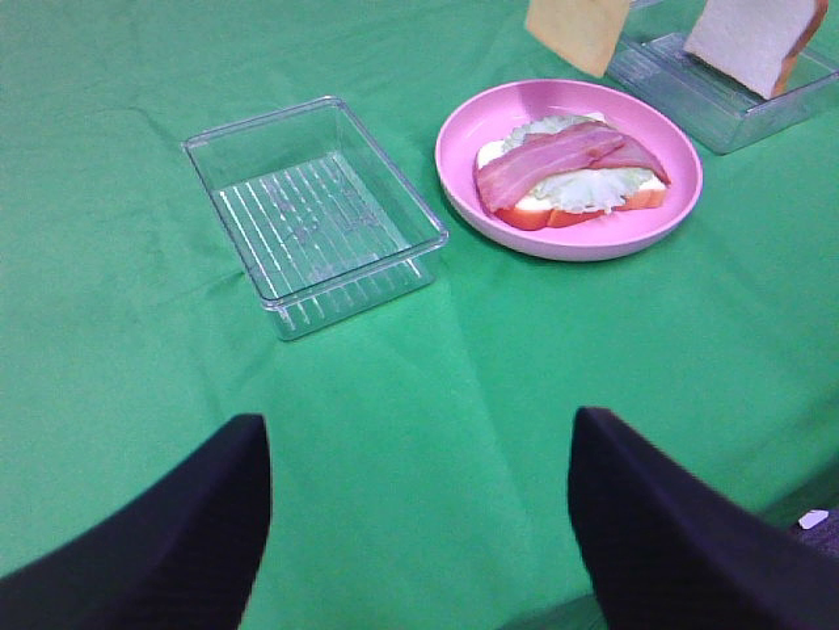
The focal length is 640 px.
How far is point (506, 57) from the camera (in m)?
0.678
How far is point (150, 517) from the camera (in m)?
0.082
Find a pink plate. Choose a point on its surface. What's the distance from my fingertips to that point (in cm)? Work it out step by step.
Where the fingertips would meet: at (416, 456), depth: about 12.1 cm
Pink plate: at (485, 118), depth: about 57.8 cm
Ahead = object depth - fingertip depth = 57.8 - 12.1 = 45.7 cm
Right of the fingertips: about 6.1 cm
Down from the fingertips: about -18.1 cm
Distance = sqrt(ahead^2 + right^2 + down^2) = sqrt(45.7^2 + 6.1^2 + (-18.1)^2) = 49.5 cm
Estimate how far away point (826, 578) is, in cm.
6.7
